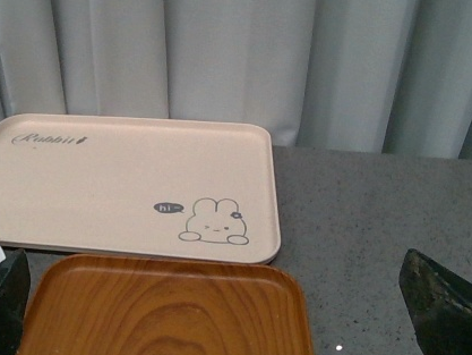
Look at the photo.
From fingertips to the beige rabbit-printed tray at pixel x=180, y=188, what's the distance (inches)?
About 16.1 in
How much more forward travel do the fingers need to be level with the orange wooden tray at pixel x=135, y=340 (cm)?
About 15.1 cm
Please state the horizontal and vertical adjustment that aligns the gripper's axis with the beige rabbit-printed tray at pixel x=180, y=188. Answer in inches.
Right 0.1 in and down 8.4 in
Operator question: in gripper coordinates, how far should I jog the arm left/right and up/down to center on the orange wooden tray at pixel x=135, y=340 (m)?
Left 0.035 m and down 0.221 m
